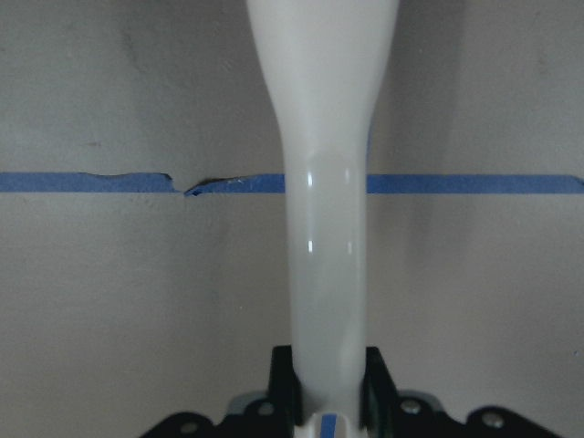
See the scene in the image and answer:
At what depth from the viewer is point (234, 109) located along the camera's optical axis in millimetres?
178

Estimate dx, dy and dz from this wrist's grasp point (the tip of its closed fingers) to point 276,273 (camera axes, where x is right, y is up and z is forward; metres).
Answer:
(-0.021, 0.030, 0.063)

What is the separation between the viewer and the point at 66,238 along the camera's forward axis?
0.209 m

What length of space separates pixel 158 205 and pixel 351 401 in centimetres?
12.4

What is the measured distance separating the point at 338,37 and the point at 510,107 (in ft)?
0.355

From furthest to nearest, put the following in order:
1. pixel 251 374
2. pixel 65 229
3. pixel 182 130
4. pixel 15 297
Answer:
pixel 251 374 → pixel 15 297 → pixel 65 229 → pixel 182 130

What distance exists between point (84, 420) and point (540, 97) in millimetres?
326

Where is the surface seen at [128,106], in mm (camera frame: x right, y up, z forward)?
(-69, 48, 176)

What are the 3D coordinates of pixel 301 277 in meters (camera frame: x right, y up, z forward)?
(0.003, -0.017, 0.127)

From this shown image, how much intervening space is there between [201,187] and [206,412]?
0.169m

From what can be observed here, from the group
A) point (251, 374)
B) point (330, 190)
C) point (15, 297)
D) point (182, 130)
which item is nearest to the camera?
point (330, 190)

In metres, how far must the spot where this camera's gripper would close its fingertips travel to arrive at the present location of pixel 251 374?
0.117

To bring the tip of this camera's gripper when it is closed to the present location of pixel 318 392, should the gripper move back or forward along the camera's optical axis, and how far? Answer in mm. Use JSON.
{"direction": "back", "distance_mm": 29}

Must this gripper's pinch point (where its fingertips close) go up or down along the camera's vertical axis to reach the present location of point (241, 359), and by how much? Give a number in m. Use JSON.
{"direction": "down", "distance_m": 0.027}

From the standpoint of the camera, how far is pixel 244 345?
25.0 cm

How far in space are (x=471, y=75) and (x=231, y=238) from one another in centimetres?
13.0

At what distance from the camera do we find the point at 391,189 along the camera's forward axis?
0.652 feet

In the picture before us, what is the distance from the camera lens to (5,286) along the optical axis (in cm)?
22.4

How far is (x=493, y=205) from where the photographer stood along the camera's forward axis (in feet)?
0.671

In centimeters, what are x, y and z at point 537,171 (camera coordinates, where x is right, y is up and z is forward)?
(11.3, 2.3, 19.6)

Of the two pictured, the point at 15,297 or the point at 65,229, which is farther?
the point at 15,297

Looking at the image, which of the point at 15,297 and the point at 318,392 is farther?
the point at 15,297

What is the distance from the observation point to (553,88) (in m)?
0.176

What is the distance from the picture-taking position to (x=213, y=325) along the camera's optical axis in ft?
0.792

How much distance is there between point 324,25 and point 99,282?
18.0 cm

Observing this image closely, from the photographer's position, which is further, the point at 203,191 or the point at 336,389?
the point at 203,191

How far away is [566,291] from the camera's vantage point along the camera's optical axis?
234 millimetres
